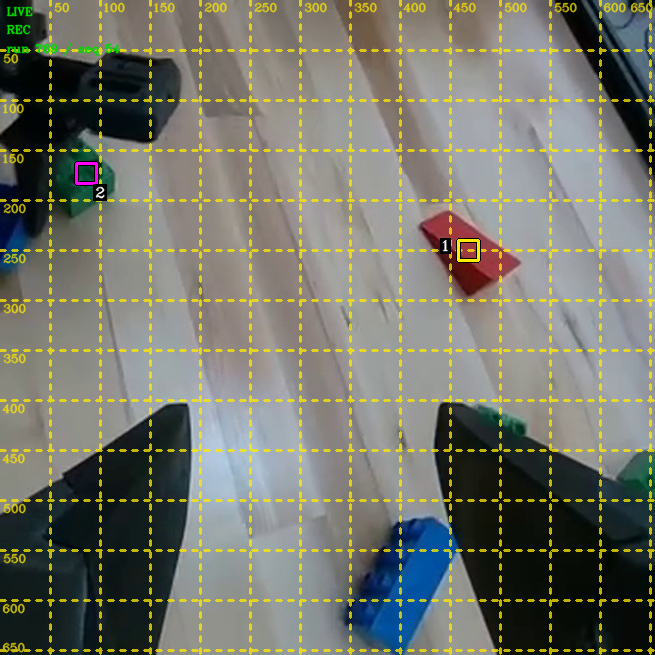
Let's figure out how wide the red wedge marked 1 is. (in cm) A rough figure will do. 3
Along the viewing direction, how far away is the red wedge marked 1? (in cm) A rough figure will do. 39
